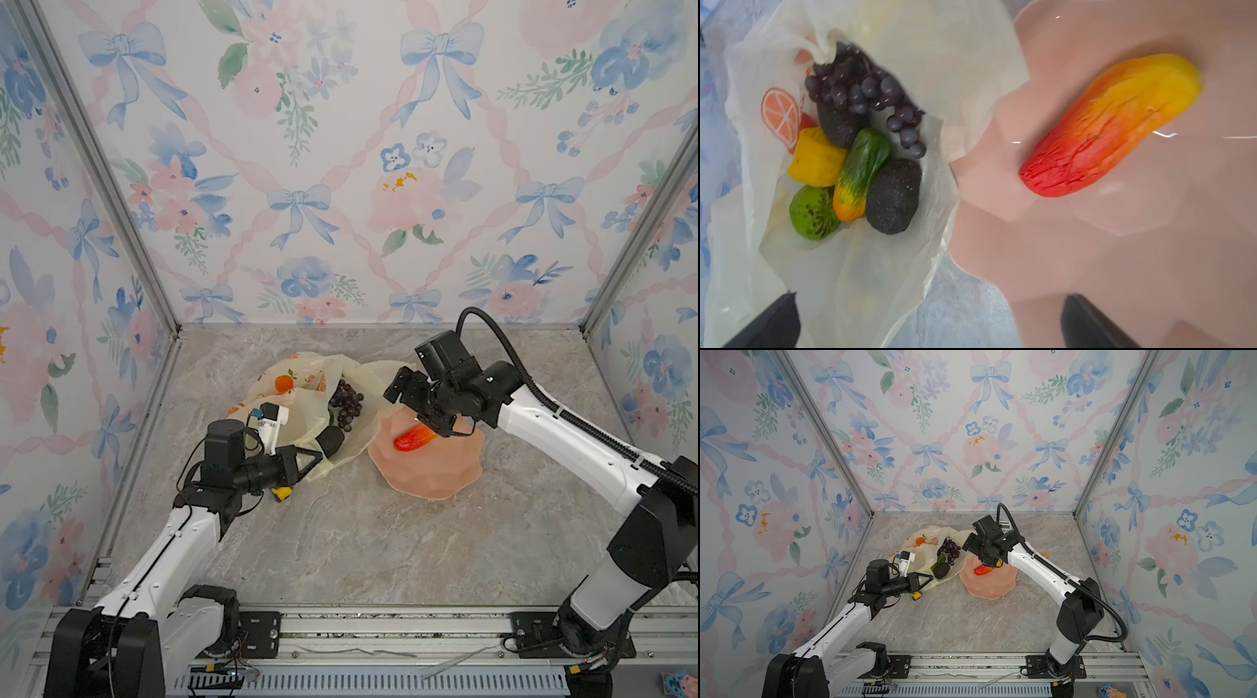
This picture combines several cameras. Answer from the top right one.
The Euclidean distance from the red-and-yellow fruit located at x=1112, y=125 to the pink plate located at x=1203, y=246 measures 10.4 centimeters.
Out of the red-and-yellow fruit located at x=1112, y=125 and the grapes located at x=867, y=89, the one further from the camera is the grapes.
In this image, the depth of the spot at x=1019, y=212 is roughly 26.2 centimeters.
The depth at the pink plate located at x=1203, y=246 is 22.2 centimeters.
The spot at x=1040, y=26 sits 18.9 centimeters from the camera.
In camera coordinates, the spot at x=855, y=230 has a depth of 34.7 centimeters.
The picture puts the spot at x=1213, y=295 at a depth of 21.4 centimeters.
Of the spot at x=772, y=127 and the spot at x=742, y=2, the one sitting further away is the spot at x=742, y=2.
